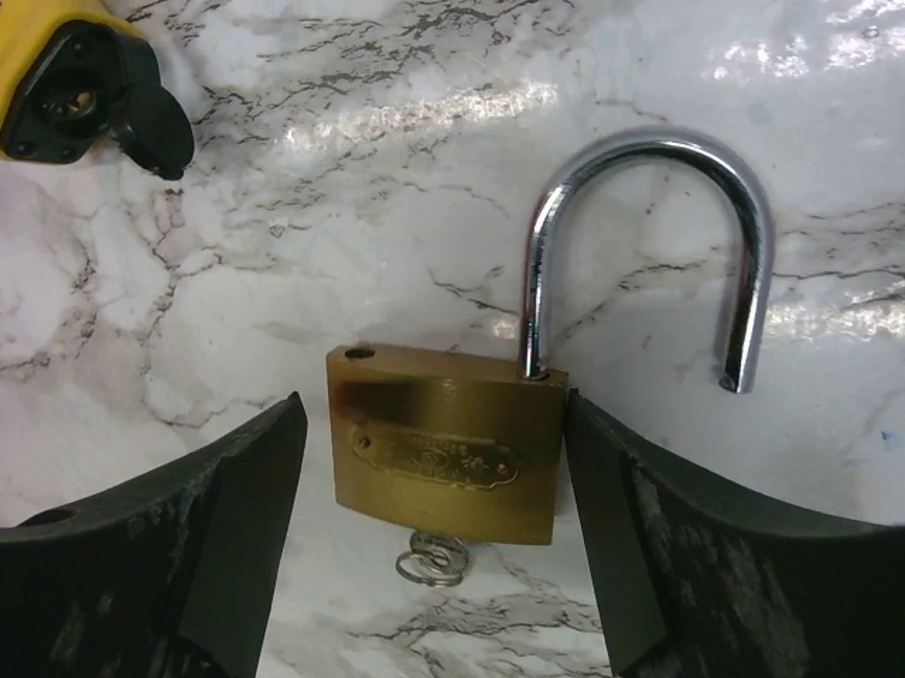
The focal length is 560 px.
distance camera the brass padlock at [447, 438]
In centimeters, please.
14.4 cm
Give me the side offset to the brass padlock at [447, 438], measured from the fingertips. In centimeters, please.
right 0.4 cm
